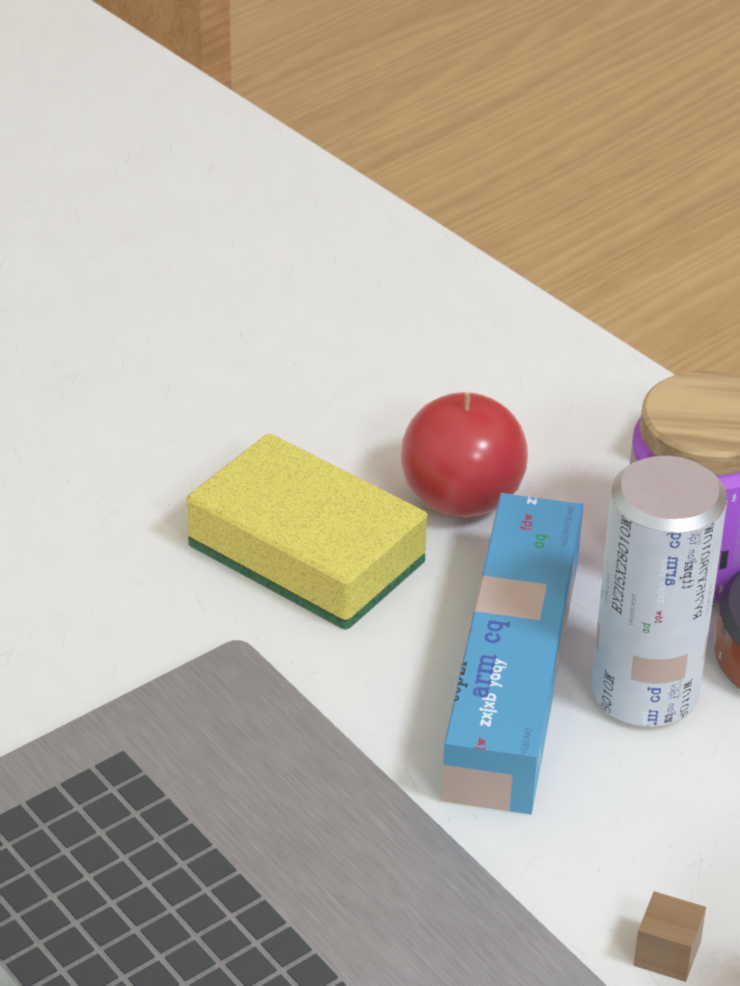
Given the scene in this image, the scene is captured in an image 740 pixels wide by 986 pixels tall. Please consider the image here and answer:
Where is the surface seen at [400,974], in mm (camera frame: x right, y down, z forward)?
(13, 209, 1110)

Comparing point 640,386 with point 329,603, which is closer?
point 329,603

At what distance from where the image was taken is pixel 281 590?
1305 mm

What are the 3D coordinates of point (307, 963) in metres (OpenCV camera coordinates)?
(-0.027, 0.205, 1.113)

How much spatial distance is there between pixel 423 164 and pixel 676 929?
78.40 inches

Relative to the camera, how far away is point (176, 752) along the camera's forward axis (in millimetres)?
1208

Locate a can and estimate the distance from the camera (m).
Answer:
(657, 589), 1.179 m

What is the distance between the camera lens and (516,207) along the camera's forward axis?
2954mm

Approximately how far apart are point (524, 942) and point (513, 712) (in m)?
0.12

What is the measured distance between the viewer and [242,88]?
3.14 meters

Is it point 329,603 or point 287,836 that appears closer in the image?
point 287,836

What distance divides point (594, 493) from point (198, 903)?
14.12 inches

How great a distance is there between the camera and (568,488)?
1.38m

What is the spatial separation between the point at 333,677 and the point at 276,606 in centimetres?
5.9

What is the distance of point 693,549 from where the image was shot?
1.17 metres

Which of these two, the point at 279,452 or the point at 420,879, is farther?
the point at 279,452

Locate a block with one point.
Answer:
(670,936)

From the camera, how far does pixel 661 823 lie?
119.5cm

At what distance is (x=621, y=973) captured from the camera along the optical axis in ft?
3.70
